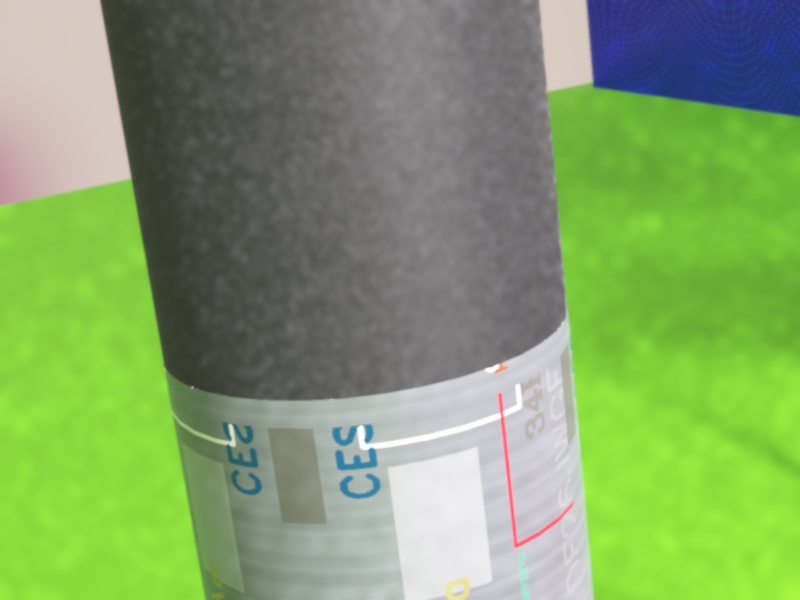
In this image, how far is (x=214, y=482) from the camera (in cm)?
29.1

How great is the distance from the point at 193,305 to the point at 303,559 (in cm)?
5.5

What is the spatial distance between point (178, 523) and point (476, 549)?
6.027ft

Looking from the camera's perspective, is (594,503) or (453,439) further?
(594,503)

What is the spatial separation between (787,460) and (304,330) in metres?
1.862

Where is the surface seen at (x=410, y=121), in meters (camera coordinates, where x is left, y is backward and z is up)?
(-0.002, -0.259, 0.032)

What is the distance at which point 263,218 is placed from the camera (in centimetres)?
26.3

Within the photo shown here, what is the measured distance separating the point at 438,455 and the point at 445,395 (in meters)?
0.012

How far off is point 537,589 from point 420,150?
0.097 meters

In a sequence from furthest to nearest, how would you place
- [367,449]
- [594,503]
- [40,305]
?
[40,305] > [594,503] > [367,449]

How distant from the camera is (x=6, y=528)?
2.126 m

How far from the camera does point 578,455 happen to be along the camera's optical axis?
311mm

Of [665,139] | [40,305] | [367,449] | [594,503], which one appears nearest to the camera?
[367,449]

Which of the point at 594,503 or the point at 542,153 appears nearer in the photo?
the point at 542,153

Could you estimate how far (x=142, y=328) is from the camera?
3.040 metres

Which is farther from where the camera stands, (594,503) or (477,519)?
(594,503)

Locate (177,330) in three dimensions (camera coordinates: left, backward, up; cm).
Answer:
(4.4, -28.6, -0.6)

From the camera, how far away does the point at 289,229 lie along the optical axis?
0.861 feet

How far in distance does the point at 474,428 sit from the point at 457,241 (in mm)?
37

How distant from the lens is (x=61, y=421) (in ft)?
8.347

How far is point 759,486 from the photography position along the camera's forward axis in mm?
1959

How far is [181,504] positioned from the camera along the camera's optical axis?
2.133 m

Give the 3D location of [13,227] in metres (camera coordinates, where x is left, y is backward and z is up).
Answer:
(1.130, -4.193, 0.212)
